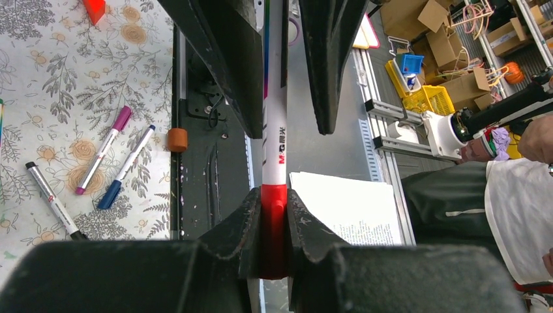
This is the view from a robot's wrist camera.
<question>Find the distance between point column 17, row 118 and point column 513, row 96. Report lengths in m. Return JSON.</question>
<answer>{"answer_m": 1.148}</answer>
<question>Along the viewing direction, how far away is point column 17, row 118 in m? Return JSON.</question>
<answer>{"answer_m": 0.347}</answer>
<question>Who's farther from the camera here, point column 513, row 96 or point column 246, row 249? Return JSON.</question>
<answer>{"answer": "point column 513, row 96"}</answer>
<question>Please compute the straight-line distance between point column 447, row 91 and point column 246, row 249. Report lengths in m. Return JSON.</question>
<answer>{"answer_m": 3.416}</answer>
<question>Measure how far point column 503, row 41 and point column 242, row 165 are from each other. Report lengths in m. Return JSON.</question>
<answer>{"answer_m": 3.964}</answer>
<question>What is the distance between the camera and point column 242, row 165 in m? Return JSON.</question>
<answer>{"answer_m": 0.503}</answer>
